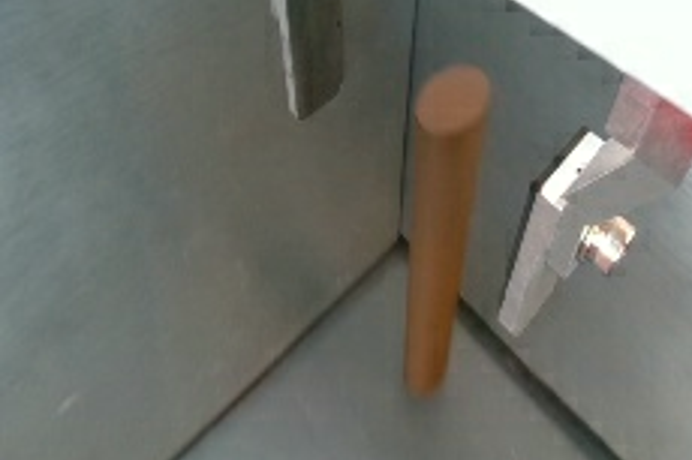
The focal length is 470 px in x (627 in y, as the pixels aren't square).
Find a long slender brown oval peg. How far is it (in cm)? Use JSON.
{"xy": [452, 109], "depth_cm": 17.2}
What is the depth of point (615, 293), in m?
0.26
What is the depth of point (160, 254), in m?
0.26
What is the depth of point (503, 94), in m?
0.29
